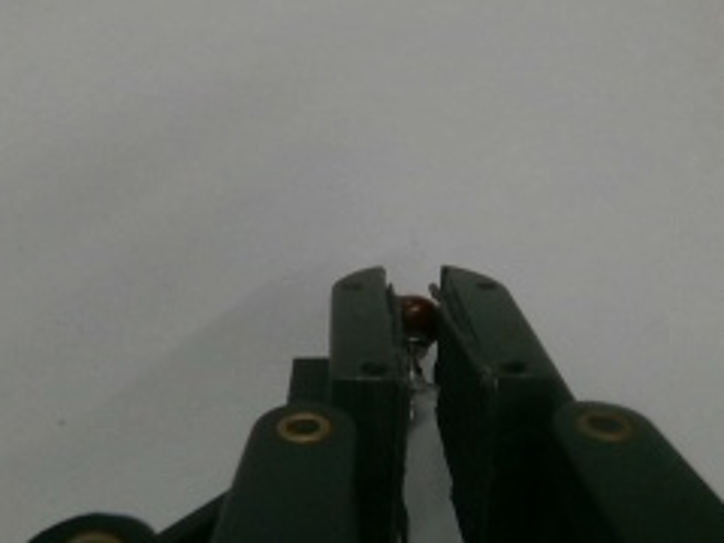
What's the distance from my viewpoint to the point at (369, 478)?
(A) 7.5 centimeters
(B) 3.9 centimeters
A
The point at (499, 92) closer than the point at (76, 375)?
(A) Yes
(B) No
B
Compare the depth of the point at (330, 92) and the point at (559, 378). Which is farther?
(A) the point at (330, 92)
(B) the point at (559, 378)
A
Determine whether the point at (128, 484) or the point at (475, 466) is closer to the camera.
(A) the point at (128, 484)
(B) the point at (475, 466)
B
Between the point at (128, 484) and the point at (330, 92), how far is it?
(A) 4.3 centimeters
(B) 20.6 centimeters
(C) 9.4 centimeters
C
